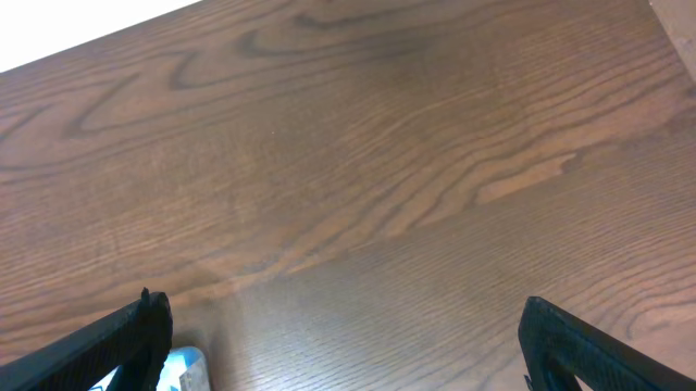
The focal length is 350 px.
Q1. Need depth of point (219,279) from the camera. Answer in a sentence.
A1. Point (219,279) appears at a camera distance of 38.5 cm.

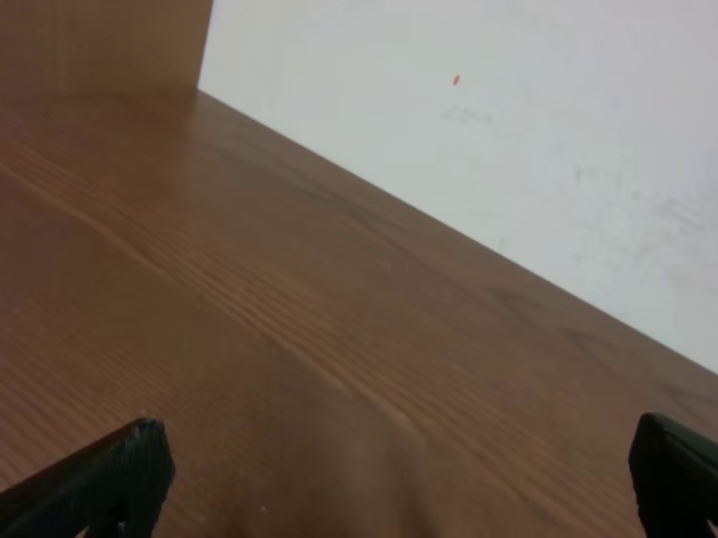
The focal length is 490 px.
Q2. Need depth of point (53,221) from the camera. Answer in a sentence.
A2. Point (53,221) appears at a camera distance of 38.6 cm.

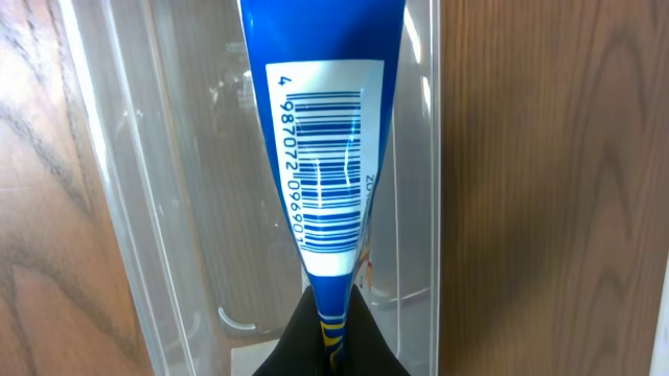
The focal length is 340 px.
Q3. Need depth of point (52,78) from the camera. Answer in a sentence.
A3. Point (52,78) appears at a camera distance of 18.5 cm.

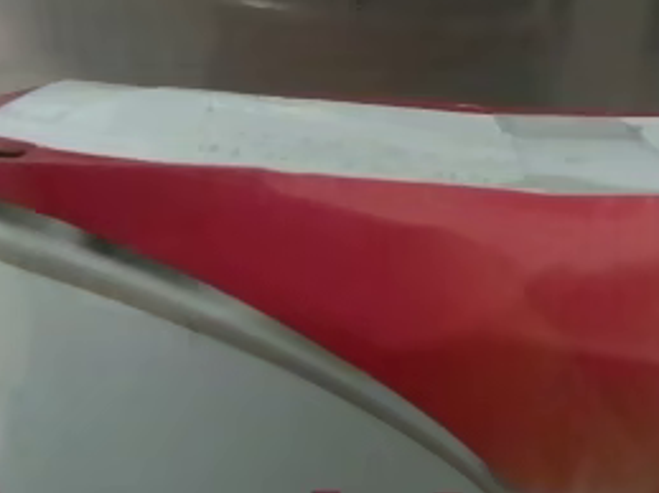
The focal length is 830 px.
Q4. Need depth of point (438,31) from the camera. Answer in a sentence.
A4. Point (438,31) appears at a camera distance of 11.5 cm.

